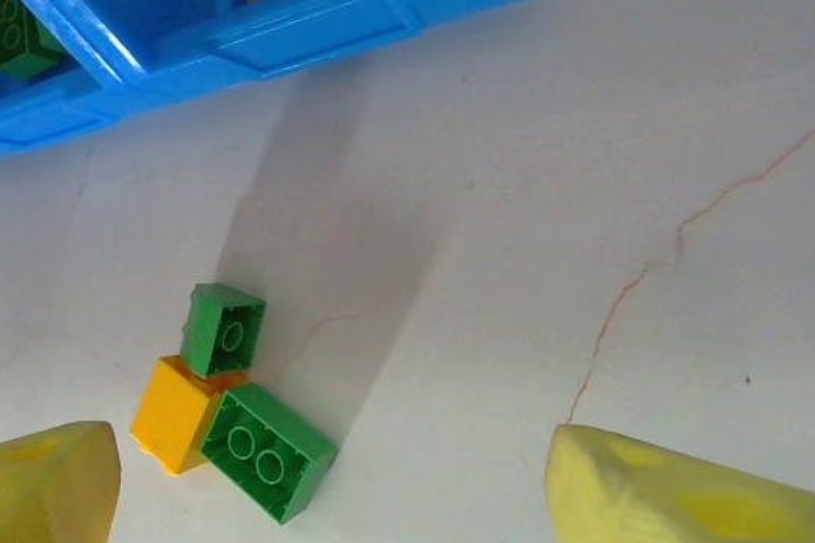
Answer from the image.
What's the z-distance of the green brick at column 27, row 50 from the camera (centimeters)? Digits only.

31.6

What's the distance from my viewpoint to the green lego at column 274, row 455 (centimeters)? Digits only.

24.3

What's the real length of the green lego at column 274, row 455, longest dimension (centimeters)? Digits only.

5.1

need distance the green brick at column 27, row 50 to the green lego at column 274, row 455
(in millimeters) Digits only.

241

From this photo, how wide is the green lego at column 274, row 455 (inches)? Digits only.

1.4

